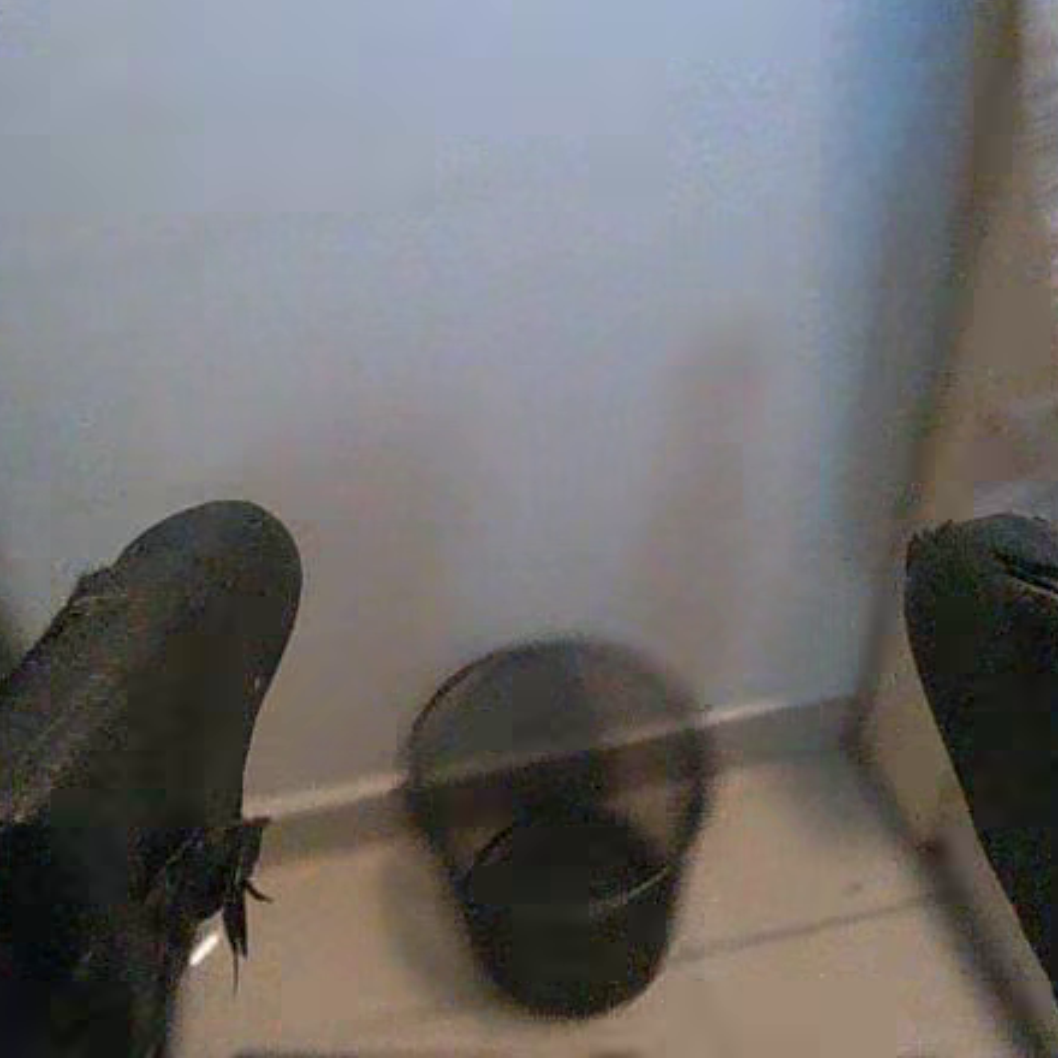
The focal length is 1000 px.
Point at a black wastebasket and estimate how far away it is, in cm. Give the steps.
Location: (561, 806)
Edge pixels: (499, 651), (653, 974)
Span in pixels = sqrt((653 - 499)^2 + (974 - 651)^2) = 358 px
Real span ≈ 31.0 cm
Depth = focal length * real span / span in pixels = 1000 * 31.0 / 358 = 86.6 cm
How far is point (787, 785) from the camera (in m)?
1.002
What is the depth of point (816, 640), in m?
0.923
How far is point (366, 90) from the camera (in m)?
0.560
